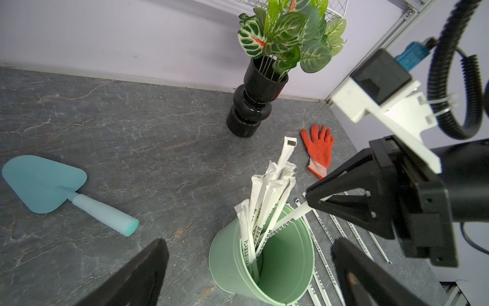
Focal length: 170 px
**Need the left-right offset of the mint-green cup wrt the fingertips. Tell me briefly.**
Maybe 67 mm right.

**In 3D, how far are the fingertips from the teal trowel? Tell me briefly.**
roughly 361 mm

